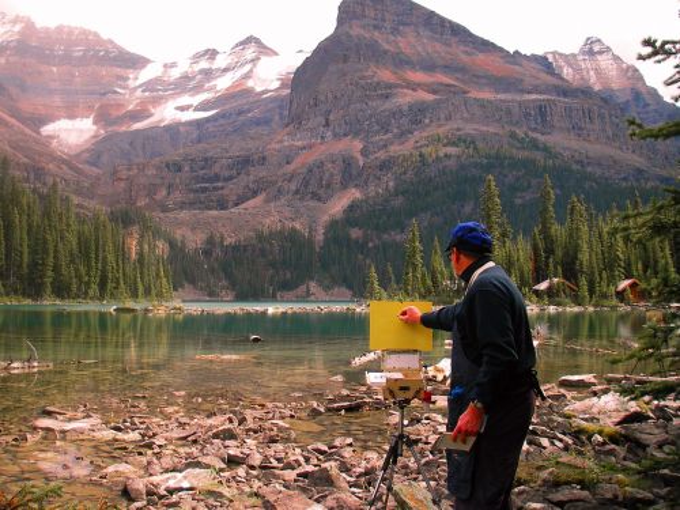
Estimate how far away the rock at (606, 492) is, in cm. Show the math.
Edge pixels: (594, 492), (622, 495)
Actual size ≈ 35.1 cm
Apparent size = √((622 − 594)² + (495 − 492)²) = 28 px
Focal length ≈ 700 px
Depth = focal length × actual size ÷ apparent size = 700 × 35.1 ÷ 28 = 877.5 cm
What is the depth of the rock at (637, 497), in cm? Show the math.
Edge pixels: (623, 495), (655, 500)
Actual size ≈ 39.3 cm
Apparent size = √((655 − 623)² + (500 − 495)²) = 32 px
Depth = focal length × actual size ÷ apparent size = 700 × 39.3 ÷ 32 = 859.7 cm
